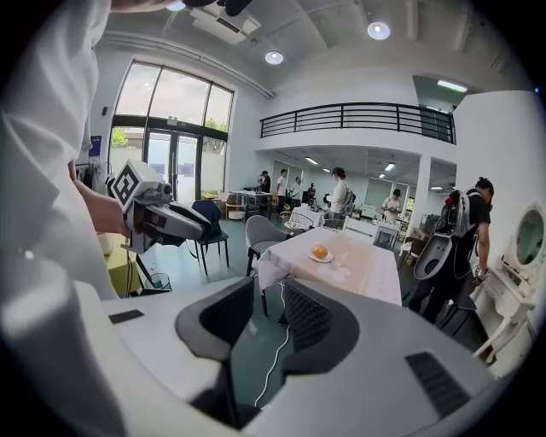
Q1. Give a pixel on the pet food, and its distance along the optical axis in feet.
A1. This photo doesn't show any pet food.

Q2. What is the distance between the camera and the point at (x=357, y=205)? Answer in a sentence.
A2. Its depth is about 20.3 ft.

